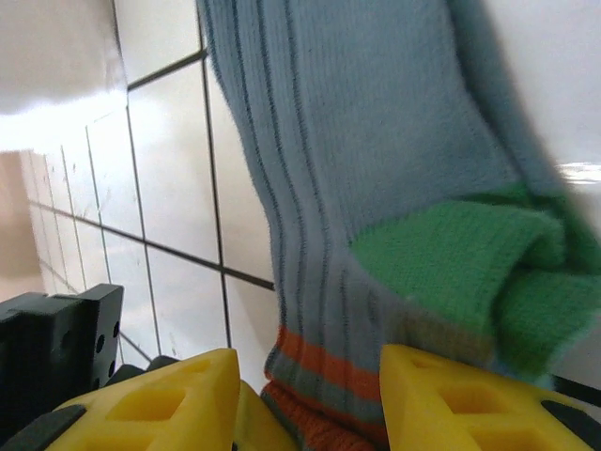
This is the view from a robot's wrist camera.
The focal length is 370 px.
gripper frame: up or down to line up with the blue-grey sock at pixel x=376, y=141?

up

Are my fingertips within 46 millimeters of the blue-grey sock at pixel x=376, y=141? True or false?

false

